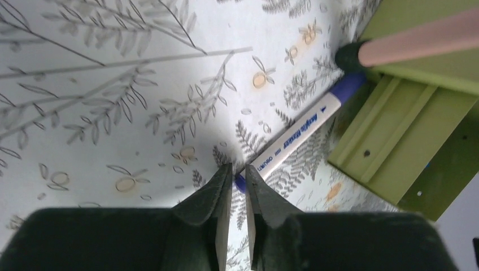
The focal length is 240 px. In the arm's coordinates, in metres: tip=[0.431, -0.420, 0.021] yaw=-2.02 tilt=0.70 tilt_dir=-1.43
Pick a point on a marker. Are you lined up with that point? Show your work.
Marker: at (344, 88)
Spot straight below the gripper: (232, 164)
Offset right in the image ≈ 0.086 m
Offset up in the image ≈ 0.037 m
Image right, in the arm's axes = (cos(yaw), sin(yaw)) = (cos(-2.02), sin(-2.02)) = (-0.434, -0.901)
Image up, in the arm's axes = (-sin(yaw), cos(yaw)) = (0.901, -0.434)
Move = offset right × image right + offset up × image up = 0.086 × (-0.434, -0.901) + 0.037 × (0.901, -0.434) = (-0.004, -0.094) m
New position = tip + move = (0.431, -0.420) + (-0.004, -0.094) = (0.427, -0.514) m
Length of the move = √((-0.004)² + (-0.094)²) = 0.094 m
Lined up (within 0.02 m)? 0.094 ≥ 0.02, so no
